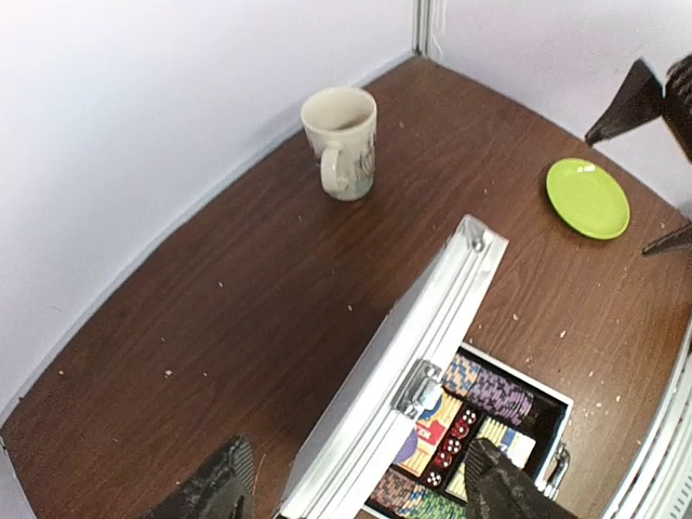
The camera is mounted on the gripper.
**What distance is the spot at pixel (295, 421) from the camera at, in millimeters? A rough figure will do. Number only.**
385

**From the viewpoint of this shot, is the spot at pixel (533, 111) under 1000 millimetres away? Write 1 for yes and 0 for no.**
1

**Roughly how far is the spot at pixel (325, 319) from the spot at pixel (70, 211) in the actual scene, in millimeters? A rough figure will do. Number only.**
370

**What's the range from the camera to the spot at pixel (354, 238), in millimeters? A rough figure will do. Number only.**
487

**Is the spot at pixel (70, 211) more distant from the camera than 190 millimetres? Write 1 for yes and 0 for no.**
1

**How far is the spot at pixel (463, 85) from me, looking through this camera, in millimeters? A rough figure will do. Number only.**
630

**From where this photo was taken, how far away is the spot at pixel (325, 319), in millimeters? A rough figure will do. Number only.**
438

